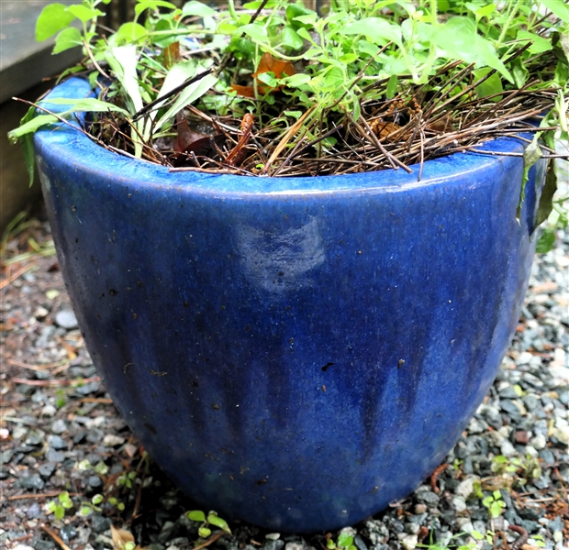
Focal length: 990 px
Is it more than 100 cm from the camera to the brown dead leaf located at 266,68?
No

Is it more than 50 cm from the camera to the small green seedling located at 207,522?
Yes

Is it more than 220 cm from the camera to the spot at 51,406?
No

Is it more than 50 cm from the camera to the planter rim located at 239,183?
Yes

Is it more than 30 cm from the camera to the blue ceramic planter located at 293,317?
Yes

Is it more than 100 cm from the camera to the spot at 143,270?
No

